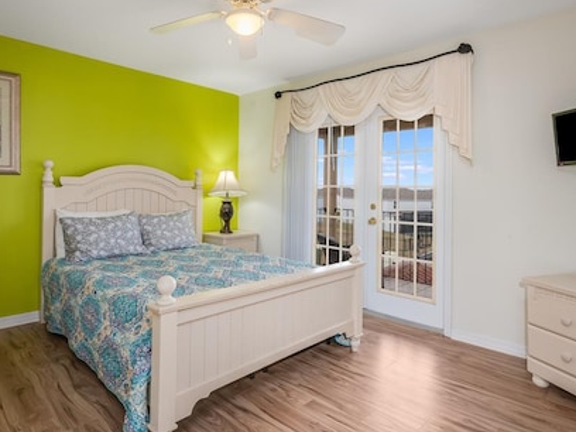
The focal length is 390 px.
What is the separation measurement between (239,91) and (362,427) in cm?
396

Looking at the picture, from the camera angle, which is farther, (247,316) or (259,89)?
(259,89)

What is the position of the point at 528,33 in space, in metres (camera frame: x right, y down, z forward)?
(1.74, -1.33, 2.82)

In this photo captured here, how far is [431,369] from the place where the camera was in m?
2.77

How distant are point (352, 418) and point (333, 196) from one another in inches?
94.0

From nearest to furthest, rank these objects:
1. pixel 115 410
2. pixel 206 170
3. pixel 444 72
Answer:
pixel 115 410 < pixel 444 72 < pixel 206 170

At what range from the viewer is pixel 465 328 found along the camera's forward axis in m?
3.26

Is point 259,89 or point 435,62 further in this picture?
point 259,89

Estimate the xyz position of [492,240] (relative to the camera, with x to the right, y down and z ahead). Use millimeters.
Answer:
(1569, 180, 3088)

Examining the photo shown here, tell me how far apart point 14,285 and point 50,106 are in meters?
1.58

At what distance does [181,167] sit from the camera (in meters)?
4.43

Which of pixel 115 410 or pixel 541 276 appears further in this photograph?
pixel 541 276

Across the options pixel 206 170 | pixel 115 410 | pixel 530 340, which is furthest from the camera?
pixel 206 170

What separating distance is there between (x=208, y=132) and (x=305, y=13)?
231cm

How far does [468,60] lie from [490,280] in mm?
1723

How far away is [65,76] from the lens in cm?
346

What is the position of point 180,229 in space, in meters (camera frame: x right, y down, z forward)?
(-1.04, 0.12, 3.76)

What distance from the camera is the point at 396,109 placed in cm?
346

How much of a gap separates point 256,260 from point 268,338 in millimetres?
866

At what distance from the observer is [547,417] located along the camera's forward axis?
2226 millimetres

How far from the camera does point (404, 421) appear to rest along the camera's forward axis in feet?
7.08

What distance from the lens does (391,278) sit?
377 cm

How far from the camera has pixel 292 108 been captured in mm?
4305
